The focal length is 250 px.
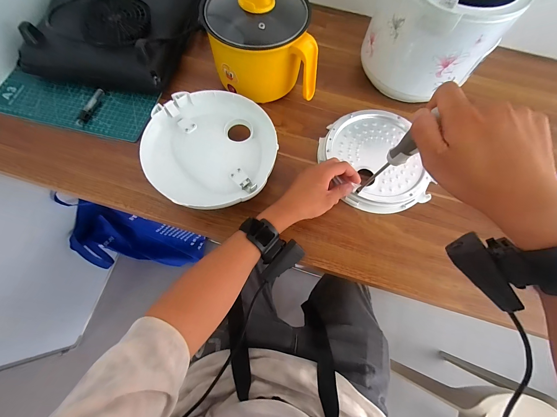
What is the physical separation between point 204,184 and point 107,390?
29.3 cm

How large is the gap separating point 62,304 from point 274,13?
116.5 centimetres

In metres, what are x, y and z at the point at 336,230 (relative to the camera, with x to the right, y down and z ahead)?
(0.093, 0.036, 0.407)

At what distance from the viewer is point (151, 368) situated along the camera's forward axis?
0.24 meters

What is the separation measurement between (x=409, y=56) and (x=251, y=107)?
0.894ft

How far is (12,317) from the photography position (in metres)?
0.81

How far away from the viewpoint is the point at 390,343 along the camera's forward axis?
111.9 cm

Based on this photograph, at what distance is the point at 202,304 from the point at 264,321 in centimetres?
27.3

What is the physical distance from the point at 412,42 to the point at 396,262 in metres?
0.35

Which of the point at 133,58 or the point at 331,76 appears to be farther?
the point at 331,76

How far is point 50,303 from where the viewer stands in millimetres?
901

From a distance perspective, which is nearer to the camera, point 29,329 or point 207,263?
point 207,263

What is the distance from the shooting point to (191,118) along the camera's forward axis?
43.2cm

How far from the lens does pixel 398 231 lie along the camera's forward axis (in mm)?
409

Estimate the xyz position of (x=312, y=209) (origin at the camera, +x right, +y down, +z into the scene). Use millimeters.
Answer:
(50, 1, 366)

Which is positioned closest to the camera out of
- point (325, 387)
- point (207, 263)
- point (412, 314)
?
point (207, 263)

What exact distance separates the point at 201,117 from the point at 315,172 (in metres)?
0.22

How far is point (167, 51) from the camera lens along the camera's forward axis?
48.4 cm

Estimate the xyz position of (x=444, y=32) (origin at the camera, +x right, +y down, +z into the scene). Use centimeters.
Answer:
(23.9, -25.4, 36.3)

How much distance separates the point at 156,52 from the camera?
459 mm

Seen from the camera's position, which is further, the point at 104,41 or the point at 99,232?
the point at 99,232

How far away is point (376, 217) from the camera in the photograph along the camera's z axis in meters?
0.42

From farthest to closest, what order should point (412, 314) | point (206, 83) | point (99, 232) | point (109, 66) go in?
point (412, 314), point (99, 232), point (206, 83), point (109, 66)
